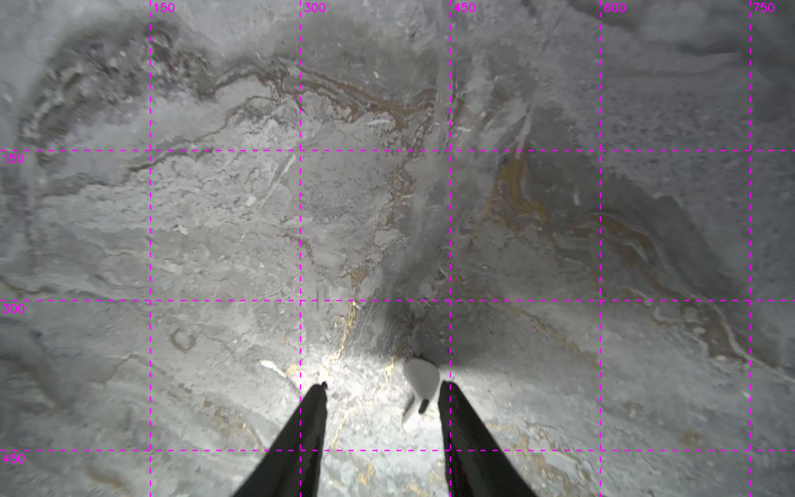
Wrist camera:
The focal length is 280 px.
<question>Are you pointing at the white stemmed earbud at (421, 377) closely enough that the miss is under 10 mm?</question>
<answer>no</answer>
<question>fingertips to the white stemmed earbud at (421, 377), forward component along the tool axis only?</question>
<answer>roughly 23 mm</answer>
